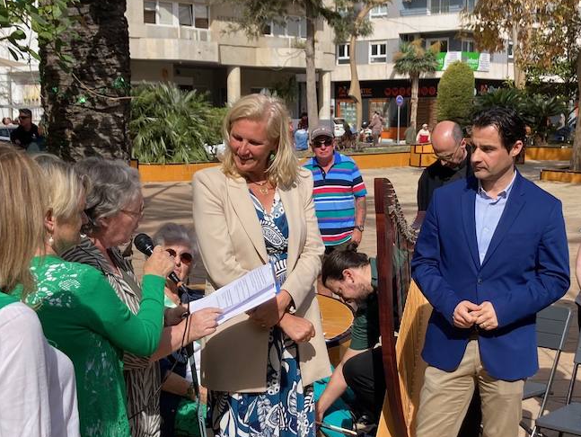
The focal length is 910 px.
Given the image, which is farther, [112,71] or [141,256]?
[141,256]

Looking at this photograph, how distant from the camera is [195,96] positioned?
2595 centimetres

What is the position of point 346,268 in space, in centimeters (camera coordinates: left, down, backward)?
(-31, 28, -507)

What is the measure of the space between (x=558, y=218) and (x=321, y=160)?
358cm

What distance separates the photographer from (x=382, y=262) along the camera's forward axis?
13.9 ft

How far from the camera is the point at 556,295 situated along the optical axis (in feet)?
12.4

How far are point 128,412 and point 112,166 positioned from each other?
2.74 ft

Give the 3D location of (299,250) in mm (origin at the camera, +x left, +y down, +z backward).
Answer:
(-41, 140, -3939)

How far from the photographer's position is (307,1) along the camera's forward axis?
34.5m

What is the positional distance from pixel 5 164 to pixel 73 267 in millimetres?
523

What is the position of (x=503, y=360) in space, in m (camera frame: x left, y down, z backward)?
(-0.90, 0.59, -3.76)

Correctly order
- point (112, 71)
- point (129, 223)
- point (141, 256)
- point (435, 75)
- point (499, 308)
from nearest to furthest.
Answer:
point (129, 223) < point (499, 308) < point (112, 71) < point (141, 256) < point (435, 75)

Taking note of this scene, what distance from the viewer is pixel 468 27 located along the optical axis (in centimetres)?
2453

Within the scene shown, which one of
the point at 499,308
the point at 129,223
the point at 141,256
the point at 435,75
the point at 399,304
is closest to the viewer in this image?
the point at 129,223

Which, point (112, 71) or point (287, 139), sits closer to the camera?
point (287, 139)

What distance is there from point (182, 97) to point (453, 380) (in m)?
22.3

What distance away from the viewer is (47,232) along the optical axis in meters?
2.46

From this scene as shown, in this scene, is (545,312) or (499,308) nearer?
(499,308)

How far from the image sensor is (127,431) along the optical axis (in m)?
2.79

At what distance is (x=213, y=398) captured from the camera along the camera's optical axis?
3825mm

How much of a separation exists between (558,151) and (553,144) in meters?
5.06

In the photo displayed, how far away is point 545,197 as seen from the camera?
3.94 metres

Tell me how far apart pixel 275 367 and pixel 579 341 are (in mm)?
2143
